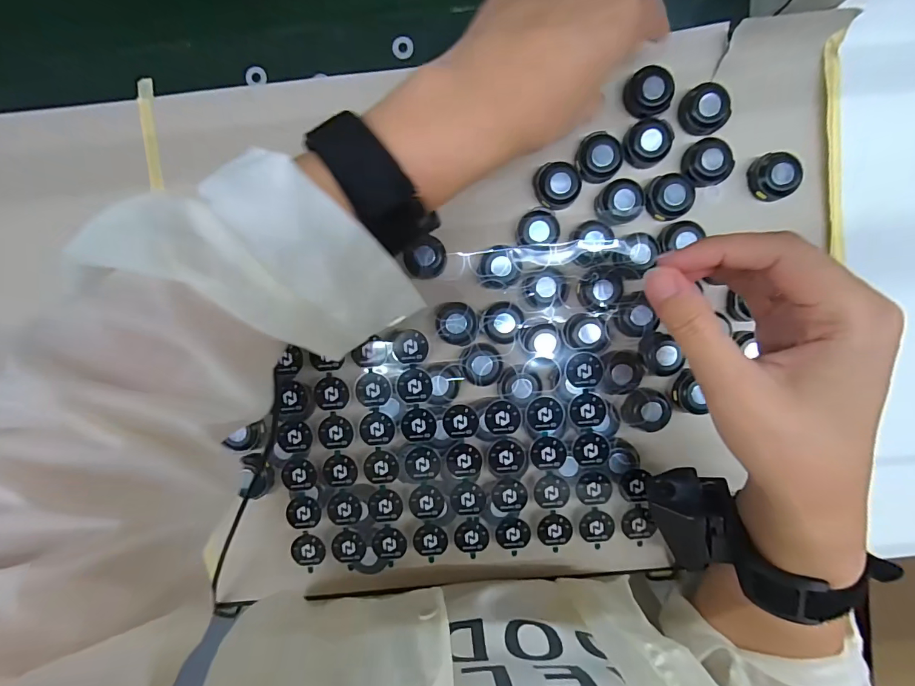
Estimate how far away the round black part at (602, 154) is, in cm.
27.7
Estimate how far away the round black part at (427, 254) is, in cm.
28.3
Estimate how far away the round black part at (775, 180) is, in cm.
27.6
